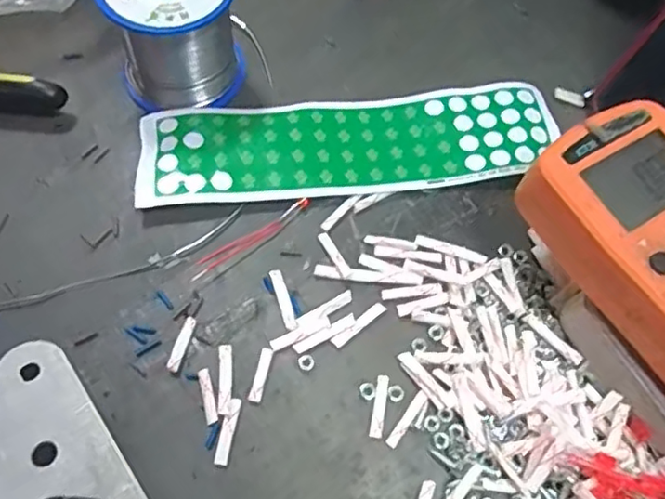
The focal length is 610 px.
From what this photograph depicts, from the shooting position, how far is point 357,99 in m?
0.342

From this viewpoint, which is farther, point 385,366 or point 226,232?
point 226,232

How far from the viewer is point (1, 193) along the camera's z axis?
0.302 meters

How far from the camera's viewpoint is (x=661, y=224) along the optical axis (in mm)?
226

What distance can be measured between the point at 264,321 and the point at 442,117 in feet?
0.494

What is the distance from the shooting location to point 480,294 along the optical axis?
0.933 ft

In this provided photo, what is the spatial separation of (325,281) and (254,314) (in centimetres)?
3.7

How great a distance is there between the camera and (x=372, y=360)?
27.3 centimetres

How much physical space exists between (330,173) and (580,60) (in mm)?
183

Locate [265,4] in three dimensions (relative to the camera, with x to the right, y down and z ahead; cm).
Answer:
(-4.1, -14.9, 37.0)

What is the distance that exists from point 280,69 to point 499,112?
125mm

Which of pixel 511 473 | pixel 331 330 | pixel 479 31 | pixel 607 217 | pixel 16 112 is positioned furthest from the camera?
pixel 479 31

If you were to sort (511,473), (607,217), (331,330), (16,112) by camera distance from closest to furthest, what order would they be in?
(607,217) → (511,473) → (331,330) → (16,112)

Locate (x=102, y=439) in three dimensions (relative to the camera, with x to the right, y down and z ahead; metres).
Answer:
(-0.090, 0.074, 0.238)

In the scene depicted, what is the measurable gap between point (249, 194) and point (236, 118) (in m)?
0.049

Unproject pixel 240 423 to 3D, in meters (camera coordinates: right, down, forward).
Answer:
(-0.039, 0.073, 0.257)

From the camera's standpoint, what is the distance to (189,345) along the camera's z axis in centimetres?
27.0

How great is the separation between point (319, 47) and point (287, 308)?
0.164m

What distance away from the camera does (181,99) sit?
325 millimetres

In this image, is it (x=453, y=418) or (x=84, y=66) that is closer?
(x=453, y=418)

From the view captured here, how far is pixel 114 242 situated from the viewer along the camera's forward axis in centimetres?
29.5

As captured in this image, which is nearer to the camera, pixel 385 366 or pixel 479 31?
pixel 385 366

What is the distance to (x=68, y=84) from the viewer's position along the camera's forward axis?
342mm
